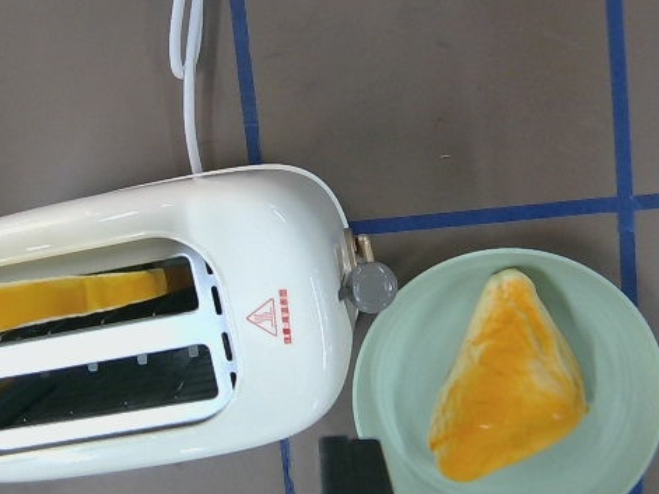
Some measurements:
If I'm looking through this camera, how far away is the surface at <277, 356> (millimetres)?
290mm.

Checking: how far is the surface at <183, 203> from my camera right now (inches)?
11.1in.

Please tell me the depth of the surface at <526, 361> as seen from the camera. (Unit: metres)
0.398m.

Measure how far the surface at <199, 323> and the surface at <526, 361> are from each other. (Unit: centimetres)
20.9cm.

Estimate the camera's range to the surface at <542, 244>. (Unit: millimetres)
434mm.

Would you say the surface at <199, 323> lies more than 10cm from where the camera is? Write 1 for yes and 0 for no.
1

